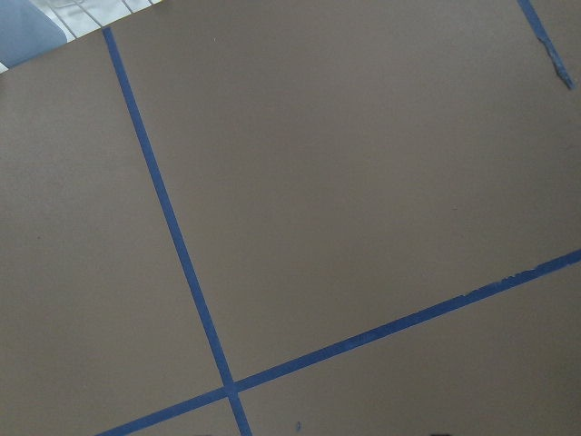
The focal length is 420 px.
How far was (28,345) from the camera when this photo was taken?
1.407ft

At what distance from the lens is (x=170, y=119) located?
0.44m

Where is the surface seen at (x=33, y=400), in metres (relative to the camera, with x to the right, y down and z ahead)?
(-0.260, 0.181, 0.423)

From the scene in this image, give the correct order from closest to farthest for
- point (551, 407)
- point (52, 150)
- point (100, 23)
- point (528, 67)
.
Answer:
point (551, 407)
point (528, 67)
point (52, 150)
point (100, 23)

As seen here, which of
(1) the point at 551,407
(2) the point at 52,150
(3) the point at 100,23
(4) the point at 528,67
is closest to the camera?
(1) the point at 551,407

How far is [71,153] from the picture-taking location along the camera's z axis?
0.45 meters

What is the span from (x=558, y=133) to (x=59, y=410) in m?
0.55

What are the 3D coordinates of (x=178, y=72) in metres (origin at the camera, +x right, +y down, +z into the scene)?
(-0.118, -0.155, 0.443)

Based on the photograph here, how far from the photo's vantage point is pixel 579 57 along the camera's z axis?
40.1 cm

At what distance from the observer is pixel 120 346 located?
41.9 cm

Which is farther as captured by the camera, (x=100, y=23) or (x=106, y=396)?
(x=100, y=23)

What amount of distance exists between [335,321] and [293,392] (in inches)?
3.07

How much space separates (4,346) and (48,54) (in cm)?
31.4

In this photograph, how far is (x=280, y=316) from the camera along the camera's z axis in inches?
15.99

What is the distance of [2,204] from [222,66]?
10.91 inches

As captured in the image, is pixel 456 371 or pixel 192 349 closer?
pixel 456 371

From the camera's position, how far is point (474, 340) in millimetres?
386

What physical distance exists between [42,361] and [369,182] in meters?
0.37

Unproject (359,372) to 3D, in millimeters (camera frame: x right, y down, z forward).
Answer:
(63, 142, 394)

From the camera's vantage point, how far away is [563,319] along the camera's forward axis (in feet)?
1.25

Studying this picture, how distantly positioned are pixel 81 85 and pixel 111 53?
0.05 metres

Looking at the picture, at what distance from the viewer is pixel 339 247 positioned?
40.7cm

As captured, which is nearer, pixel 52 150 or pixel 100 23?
pixel 52 150
